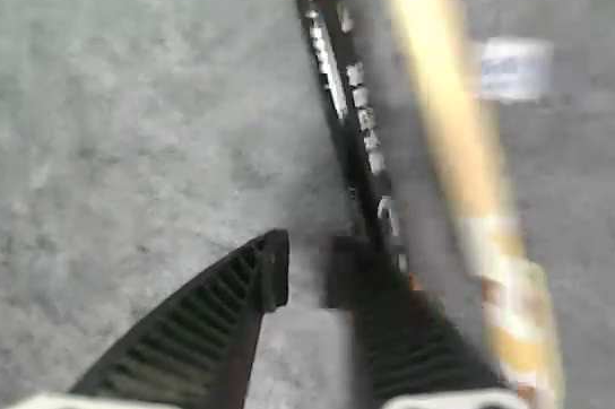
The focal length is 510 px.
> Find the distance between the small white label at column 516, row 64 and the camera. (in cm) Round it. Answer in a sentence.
From the viewpoint of this photo, the small white label at column 516, row 64 is 12 cm away.
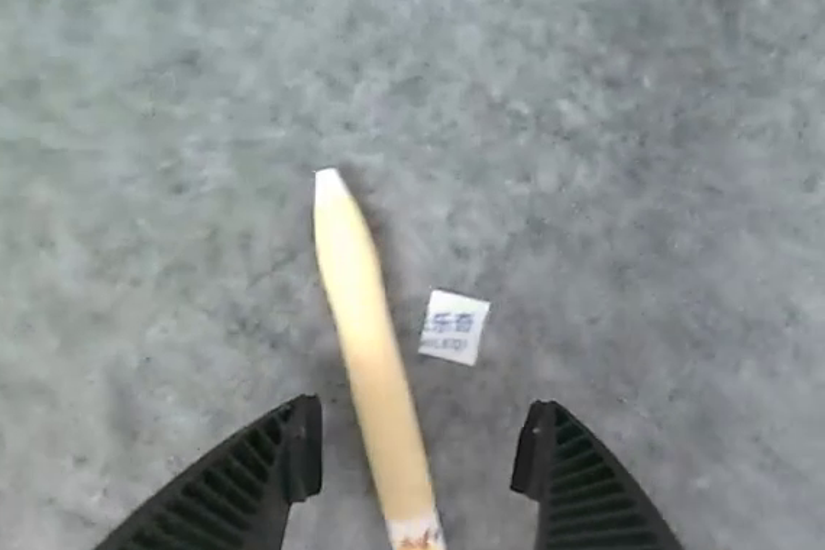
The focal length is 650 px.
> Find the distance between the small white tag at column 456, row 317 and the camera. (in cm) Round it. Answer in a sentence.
From the viewpoint of this photo, the small white tag at column 456, row 317 is 13 cm away.
